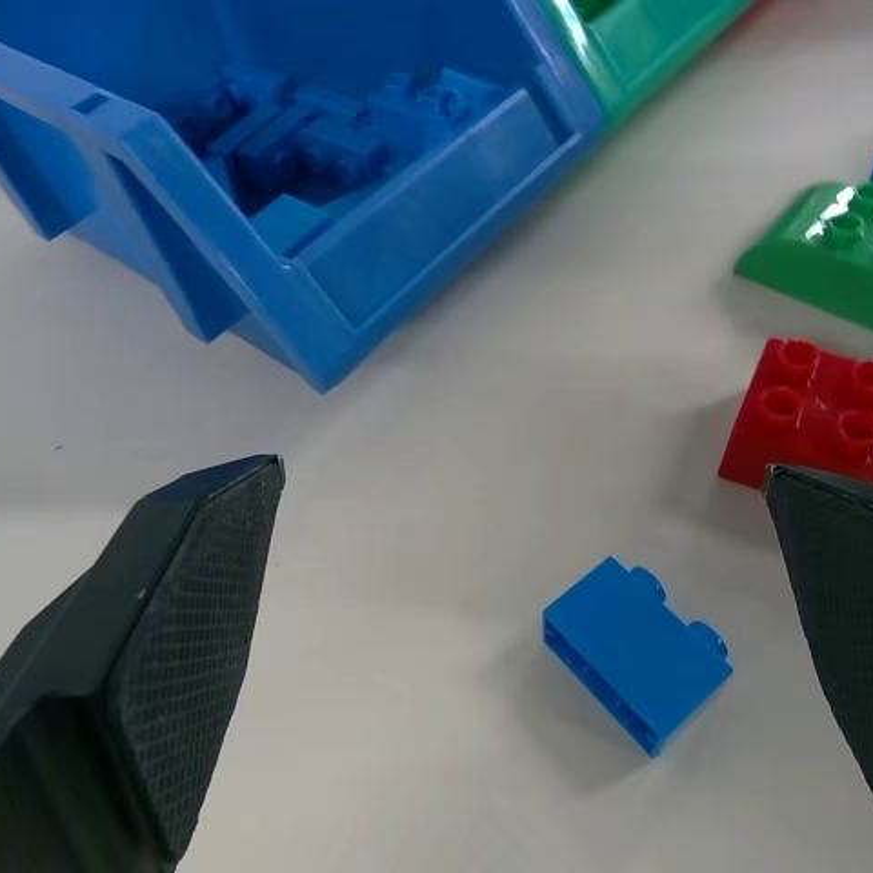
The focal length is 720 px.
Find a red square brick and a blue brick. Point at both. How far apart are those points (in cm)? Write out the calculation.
Red square brick: at (817, 415), depth ≈ 15.8 cm
Blue brick: at (637, 652), depth ≈ 13.1 cm
Gap in the image plane ≈ 6.4 cm
Depth gap = 15.8 − 13.1 = 2.7 cm
Distance = √(gap in the image plane² + depth gap²) = √(6.4² + 2.7²) = 6.9 cm
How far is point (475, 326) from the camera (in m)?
0.206
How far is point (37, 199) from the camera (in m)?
0.230
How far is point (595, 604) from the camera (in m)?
0.137
